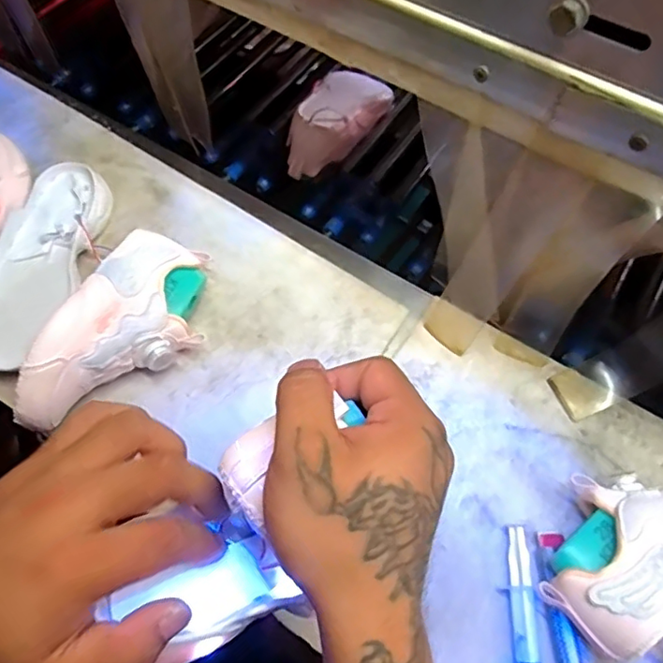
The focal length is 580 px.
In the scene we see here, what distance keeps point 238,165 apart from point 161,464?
18.53 inches

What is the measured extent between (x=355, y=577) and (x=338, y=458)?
0.05m

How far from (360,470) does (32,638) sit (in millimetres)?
151

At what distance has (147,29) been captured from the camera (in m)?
0.55

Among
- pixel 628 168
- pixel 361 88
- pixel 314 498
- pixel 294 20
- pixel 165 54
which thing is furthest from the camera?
pixel 361 88

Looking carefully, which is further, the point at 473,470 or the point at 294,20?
the point at 473,470

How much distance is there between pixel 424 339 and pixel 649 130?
0.24 metres

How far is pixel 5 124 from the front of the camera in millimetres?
630

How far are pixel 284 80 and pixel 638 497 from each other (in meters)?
0.62

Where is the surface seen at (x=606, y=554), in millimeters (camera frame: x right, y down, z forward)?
(182, 148, 382)

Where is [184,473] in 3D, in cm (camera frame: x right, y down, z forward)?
(-7.2, 6.9, 28.1)

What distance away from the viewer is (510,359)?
50.4cm

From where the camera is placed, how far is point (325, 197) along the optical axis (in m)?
0.66

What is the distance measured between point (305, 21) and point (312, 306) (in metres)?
0.23

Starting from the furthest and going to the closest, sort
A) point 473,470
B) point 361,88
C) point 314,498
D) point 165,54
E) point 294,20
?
point 361,88 → point 165,54 → point 473,470 → point 294,20 → point 314,498

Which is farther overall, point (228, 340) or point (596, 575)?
point (228, 340)

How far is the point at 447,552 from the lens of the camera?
0.43 m

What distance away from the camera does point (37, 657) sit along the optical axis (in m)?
0.24

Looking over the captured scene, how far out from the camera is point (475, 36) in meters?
0.33

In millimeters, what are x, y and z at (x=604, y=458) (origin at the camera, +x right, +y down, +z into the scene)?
(218, 101, 462)

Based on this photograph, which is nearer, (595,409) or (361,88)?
(595,409)

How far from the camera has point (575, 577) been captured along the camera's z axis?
37.5 centimetres

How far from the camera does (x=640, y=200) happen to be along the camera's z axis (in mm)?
350
